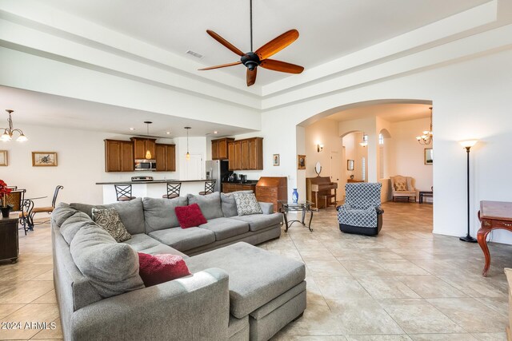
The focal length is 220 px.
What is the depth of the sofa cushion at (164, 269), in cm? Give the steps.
Edge pixels: (138, 272), (190, 273)
Real size ~ 33.0 cm
Apparent size = sqrt((190 - 138)**2 + (273 - 272)**2) = 52 px
Distance = focal length * real size / apparent size = 220 * 33.0 / 52 = 139.6 cm
